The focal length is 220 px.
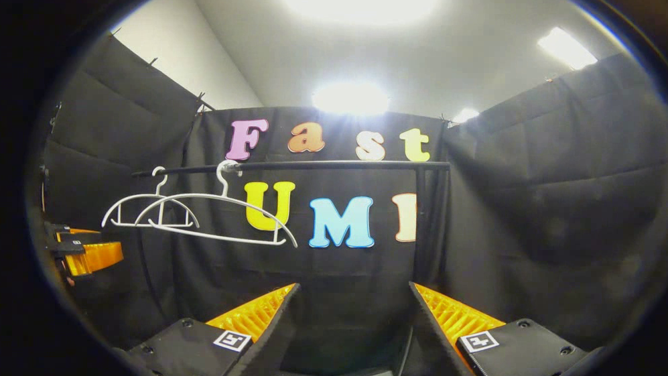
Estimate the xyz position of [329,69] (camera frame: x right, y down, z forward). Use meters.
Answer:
(-0.106, -1.761, 2.426)

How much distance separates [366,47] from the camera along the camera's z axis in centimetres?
196.9

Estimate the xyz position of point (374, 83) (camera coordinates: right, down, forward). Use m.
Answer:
(0.517, -1.655, 2.629)

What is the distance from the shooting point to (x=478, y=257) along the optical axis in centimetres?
75.6

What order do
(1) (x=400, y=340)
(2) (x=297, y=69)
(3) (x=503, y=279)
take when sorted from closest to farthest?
(3) (x=503, y=279) → (1) (x=400, y=340) → (2) (x=297, y=69)

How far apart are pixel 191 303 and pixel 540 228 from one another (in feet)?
5.790

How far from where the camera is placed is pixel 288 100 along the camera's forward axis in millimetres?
3178

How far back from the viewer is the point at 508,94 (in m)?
2.081

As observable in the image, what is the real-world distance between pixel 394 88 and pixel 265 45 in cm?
187.4

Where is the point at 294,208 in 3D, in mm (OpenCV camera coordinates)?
(-214, 125, 1139)

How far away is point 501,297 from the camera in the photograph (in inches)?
22.16

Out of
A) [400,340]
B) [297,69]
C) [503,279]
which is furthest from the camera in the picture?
[297,69]

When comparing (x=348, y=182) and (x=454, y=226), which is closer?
(x=454, y=226)

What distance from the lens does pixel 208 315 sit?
0.866 m

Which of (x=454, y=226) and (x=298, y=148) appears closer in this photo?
(x=454, y=226)

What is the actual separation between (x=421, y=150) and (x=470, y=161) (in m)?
0.339

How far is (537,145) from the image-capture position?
563 mm

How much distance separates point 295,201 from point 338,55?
2167 millimetres

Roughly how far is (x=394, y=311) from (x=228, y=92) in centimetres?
315.7

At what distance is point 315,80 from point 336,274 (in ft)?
9.102

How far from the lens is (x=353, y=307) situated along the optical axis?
36.52 inches

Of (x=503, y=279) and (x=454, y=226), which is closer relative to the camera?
(x=503, y=279)

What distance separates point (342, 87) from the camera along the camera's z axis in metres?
2.793
